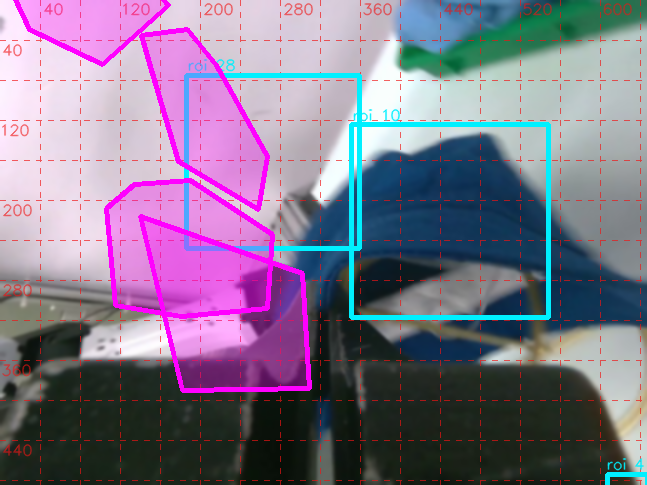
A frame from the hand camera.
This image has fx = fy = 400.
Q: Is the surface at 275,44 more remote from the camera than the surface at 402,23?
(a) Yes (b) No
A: (a) Yes
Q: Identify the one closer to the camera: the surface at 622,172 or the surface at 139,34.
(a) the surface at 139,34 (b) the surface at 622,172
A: (b) the surface at 622,172
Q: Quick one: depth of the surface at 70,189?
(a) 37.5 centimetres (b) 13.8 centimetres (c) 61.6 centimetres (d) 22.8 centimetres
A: (c) 61.6 centimetres
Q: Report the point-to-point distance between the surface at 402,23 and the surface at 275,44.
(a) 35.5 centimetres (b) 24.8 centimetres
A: (b) 24.8 centimetres
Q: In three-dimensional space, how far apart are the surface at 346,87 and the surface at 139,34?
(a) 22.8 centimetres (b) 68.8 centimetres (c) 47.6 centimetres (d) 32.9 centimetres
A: (d) 32.9 centimetres
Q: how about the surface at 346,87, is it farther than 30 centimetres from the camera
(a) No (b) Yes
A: (b) Yes
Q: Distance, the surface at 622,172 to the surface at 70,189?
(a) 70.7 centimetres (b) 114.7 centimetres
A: (a) 70.7 centimetres
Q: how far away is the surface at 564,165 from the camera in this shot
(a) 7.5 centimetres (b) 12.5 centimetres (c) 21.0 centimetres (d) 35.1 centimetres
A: (d) 35.1 centimetres
